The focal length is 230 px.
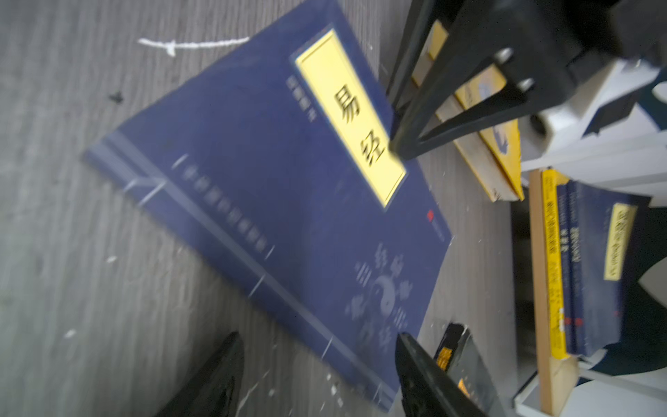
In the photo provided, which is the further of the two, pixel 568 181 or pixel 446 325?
pixel 568 181

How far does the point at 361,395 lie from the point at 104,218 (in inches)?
5.99

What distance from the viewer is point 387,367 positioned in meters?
0.141

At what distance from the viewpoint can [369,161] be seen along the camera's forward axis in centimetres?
14.0

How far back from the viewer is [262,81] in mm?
101

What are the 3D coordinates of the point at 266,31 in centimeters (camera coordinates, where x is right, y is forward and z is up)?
(-2.3, 10.3, 7.4)

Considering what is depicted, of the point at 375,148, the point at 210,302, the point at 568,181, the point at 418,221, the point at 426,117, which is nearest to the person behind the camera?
the point at 210,302

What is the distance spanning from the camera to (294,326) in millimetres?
107

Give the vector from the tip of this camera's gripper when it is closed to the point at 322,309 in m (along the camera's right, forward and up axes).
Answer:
(0.003, 0.021, 0.005)

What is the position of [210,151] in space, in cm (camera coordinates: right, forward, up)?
(-4.1, 8.9, 2.1)

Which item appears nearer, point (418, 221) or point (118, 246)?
point (118, 246)

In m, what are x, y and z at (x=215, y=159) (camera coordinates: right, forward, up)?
(-0.040, 0.090, 0.018)

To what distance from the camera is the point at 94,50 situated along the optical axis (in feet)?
0.257

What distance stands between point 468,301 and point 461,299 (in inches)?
0.60

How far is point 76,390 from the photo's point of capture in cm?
7.0

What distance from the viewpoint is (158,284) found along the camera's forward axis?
84mm

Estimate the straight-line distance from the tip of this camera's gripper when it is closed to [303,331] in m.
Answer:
0.017

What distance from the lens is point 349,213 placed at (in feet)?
0.421

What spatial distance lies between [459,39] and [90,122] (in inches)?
5.49

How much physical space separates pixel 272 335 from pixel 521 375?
0.391 meters

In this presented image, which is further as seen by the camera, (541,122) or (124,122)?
(541,122)

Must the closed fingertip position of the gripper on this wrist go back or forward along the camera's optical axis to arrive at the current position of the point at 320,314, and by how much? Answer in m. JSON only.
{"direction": "forward", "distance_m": 0.020}

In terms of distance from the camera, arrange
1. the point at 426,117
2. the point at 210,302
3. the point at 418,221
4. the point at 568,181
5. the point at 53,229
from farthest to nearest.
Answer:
1. the point at 568,181
2. the point at 418,221
3. the point at 426,117
4. the point at 210,302
5. the point at 53,229

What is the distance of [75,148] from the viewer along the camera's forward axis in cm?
7.4

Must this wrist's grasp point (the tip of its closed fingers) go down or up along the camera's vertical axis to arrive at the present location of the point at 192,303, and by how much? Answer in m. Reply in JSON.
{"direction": "up", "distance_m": 0.017}

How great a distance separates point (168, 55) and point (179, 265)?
0.250 ft

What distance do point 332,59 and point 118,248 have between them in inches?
4.89
